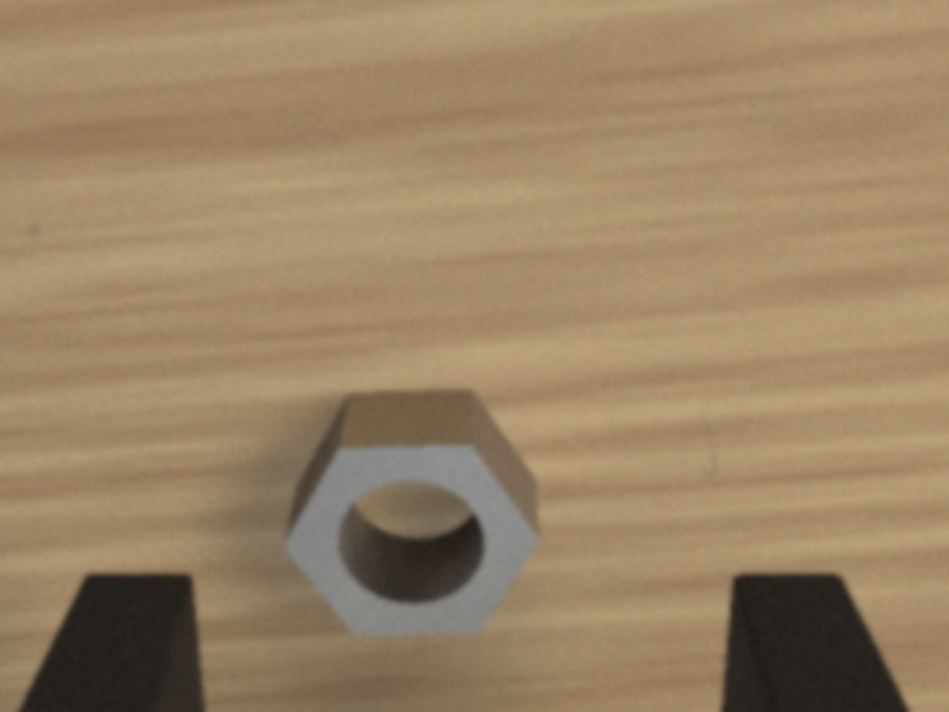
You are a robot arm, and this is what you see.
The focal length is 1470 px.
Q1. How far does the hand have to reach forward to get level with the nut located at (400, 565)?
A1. 0.7 inches

